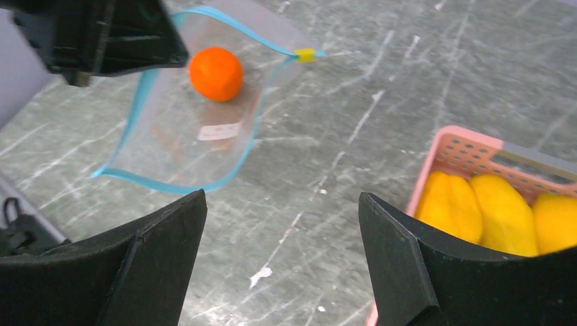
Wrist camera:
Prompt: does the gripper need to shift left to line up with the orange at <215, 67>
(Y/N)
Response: Y

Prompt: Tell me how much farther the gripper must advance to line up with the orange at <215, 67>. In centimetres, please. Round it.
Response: 28

